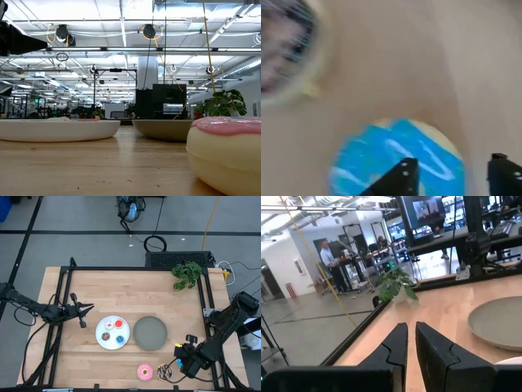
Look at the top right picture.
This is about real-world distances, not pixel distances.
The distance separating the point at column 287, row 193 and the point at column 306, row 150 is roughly 3.5 centimetres.
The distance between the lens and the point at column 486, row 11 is 16.8 centimetres.
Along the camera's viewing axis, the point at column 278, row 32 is 15.6 centimetres out.
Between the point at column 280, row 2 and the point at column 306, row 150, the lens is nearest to the point at column 280, row 2.
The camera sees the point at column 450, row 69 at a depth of 17.4 centimetres.
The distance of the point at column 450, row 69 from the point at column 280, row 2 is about 10.4 centimetres.
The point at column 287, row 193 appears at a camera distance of 19.0 centimetres.
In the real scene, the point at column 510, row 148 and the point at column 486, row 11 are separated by 9.3 centimetres, point to point.
